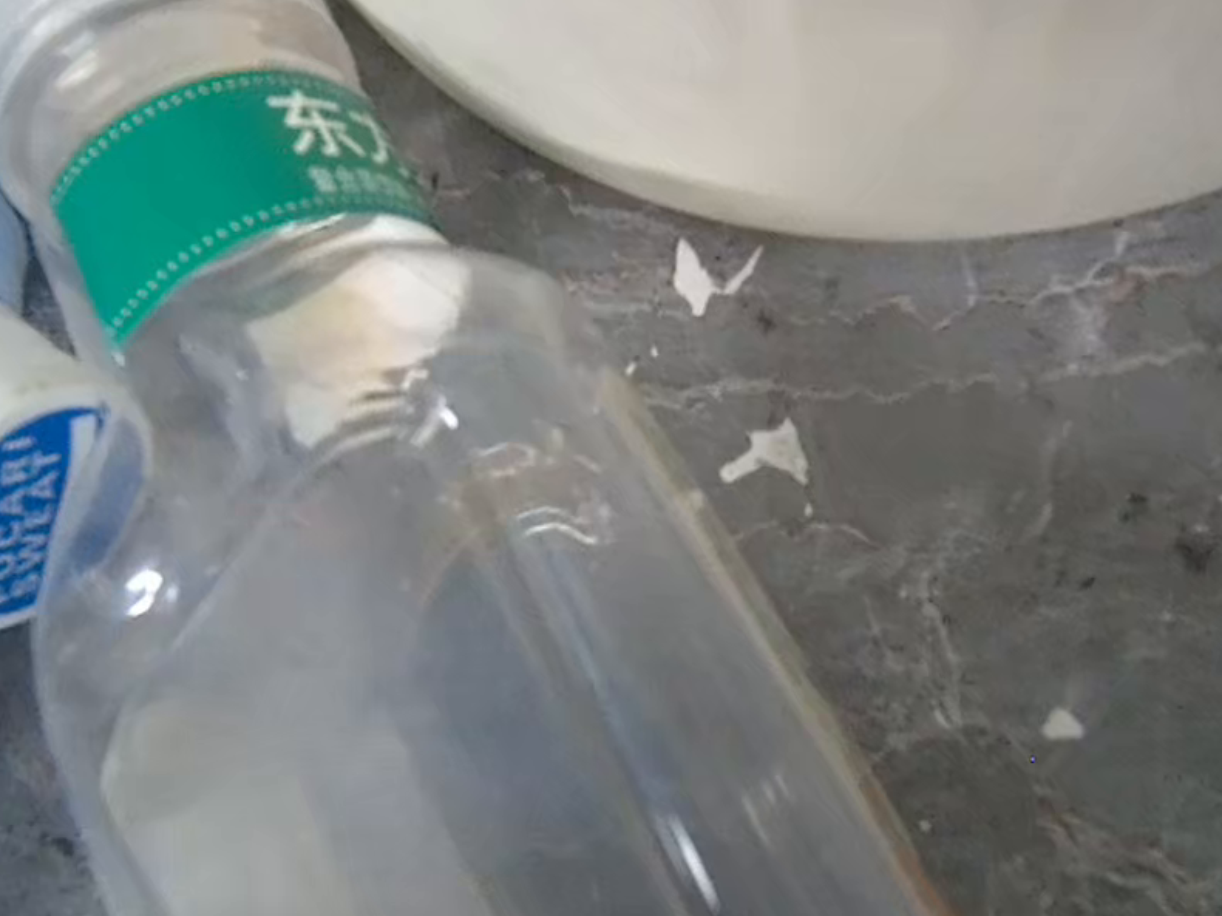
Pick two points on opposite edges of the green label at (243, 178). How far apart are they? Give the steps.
True span ~ 3.2 cm
Edges: (72, 248), (378, 124)
Span in the image = sqrt((378 - 72)**2 + (248 - 124)**2) = 330 px
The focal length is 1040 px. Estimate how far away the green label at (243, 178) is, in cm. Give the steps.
Depth = focal length * true span / span in the image = 1040 * 3.2 / 330 = 10.1 cm
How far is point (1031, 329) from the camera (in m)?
0.130
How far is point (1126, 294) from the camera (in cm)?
12.8
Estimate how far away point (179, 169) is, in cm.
10.0
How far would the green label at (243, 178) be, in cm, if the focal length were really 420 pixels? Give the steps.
Depth = focal length * true span / span in the image = 420 * 3.2 / 330 = 4.1 cm
